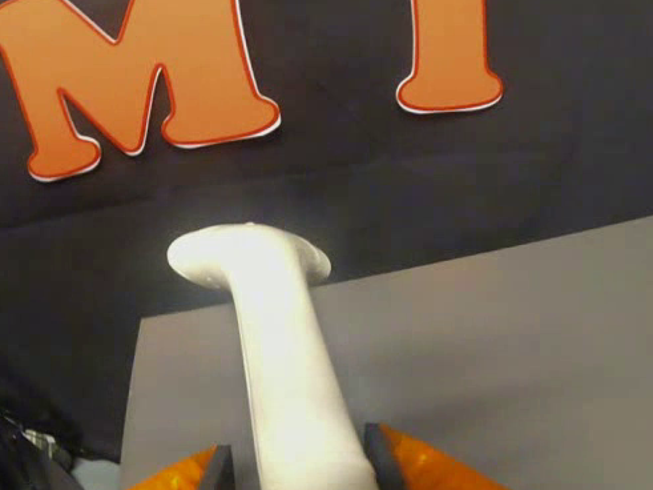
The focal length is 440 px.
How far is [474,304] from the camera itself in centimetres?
26.9

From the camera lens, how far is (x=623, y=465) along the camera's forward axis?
0.150m

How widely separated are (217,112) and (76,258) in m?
0.342

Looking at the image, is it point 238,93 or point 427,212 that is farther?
point 427,212

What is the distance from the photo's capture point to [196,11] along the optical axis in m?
0.438

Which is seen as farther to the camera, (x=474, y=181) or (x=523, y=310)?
(x=474, y=181)

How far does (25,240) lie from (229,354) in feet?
1.792

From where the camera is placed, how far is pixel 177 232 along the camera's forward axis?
612mm

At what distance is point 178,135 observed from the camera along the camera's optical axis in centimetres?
52.9

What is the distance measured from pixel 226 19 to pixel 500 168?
18.20 inches

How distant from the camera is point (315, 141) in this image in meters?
0.574

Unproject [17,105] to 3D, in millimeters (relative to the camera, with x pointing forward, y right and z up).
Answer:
(450, -407, 227)

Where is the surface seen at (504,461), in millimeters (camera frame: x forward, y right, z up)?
(169, 87, -114)

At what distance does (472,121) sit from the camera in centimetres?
58.5

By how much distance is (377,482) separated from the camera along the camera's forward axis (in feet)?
0.356

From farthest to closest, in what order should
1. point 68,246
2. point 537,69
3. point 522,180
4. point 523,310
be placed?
point 522,180 > point 68,246 > point 537,69 > point 523,310

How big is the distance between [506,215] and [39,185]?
0.731 meters

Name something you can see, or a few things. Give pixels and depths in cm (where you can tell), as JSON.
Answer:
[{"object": "grey table", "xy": [564, 380], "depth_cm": 20.5}, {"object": "garment steamer", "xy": [291, 380]}]
